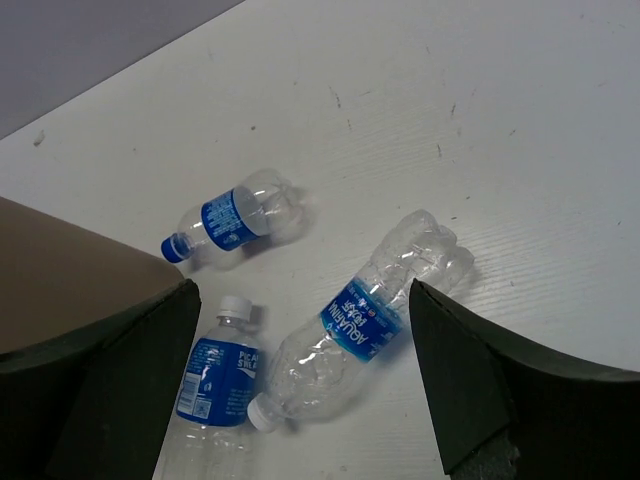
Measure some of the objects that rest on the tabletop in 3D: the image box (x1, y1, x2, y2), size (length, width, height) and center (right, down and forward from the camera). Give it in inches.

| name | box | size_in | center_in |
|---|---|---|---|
| clear plastic bottle | [161, 169, 301, 263] | [6.1, 2.1, 2.3] | [-3.6, -0.5, 16.2] |

